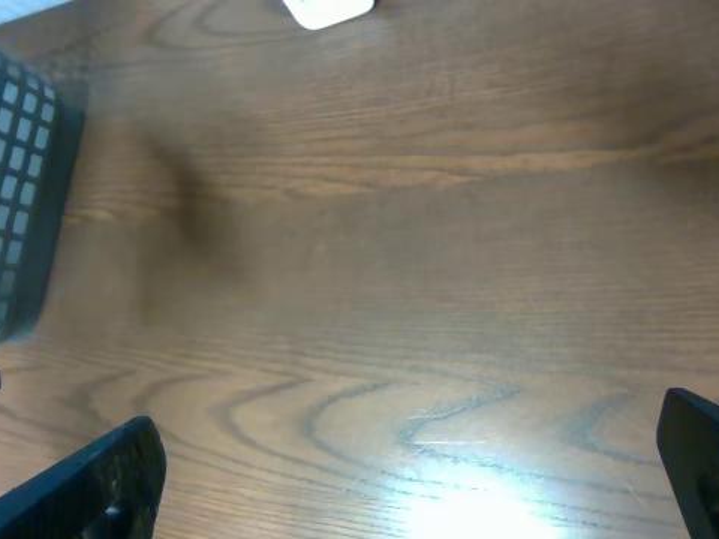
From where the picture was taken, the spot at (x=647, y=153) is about 37.3 cm away.
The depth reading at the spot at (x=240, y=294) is 51.3 cm.
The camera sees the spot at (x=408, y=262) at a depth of 44.2 cm.
